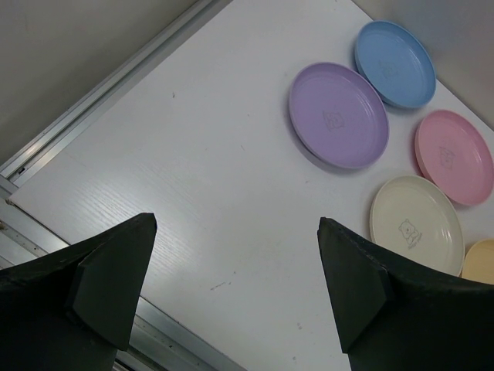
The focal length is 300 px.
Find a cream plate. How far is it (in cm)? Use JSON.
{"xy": [414, 219], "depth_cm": 52.9}
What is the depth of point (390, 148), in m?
0.558
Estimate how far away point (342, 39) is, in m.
0.596
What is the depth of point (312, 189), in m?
0.479
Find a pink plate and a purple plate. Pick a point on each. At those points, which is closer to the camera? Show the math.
Pink plate: at (451, 151), depth ≈ 61.0 cm
Purple plate: at (338, 116), depth ≈ 53.2 cm
Compare the depths: 53.2 < 61.0
Closer: purple plate
